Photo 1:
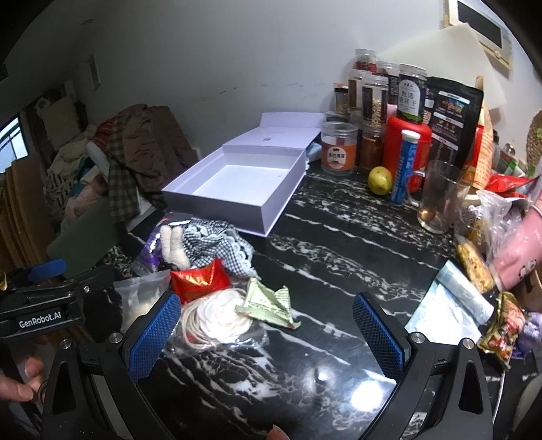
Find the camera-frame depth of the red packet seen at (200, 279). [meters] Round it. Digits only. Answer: 0.22
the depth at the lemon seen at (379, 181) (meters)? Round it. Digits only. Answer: 0.35
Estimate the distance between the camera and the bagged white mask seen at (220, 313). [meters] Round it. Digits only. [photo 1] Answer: 0.20
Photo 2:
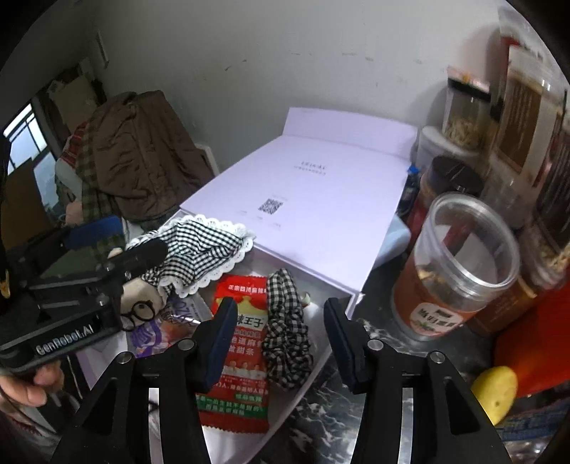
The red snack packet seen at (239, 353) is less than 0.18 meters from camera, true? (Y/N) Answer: Y
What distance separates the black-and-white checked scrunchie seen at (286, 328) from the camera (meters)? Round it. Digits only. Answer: 0.14
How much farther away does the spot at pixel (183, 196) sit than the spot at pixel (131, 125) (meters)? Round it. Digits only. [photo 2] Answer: 0.19
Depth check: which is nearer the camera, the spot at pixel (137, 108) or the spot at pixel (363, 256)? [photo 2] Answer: spot at pixel (363, 256)
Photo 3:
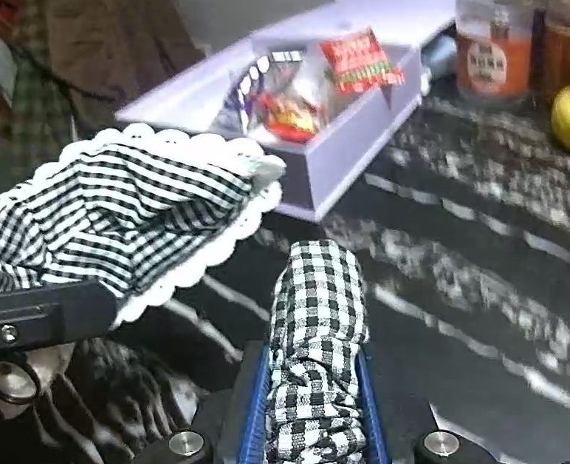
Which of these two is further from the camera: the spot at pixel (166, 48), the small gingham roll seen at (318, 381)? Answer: spot at pixel (166, 48)
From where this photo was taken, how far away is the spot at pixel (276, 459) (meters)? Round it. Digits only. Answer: 0.09
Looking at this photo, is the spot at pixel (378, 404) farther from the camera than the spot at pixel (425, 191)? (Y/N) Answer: N
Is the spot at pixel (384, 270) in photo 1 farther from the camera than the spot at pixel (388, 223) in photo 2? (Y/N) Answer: Y
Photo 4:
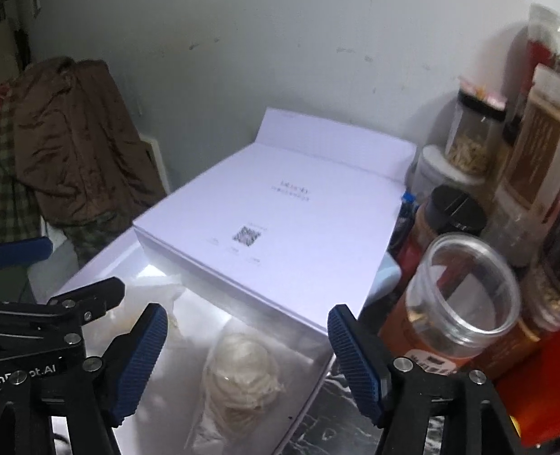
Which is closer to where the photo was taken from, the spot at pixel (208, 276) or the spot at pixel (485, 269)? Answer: spot at pixel (485, 269)
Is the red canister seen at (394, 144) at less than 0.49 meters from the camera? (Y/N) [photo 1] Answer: Y
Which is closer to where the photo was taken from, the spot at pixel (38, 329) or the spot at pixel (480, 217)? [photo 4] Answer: spot at pixel (38, 329)
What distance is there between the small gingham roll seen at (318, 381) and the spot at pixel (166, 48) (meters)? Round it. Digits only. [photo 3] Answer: 1.02
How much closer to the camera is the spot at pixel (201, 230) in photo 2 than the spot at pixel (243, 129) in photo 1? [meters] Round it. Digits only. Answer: 0.60
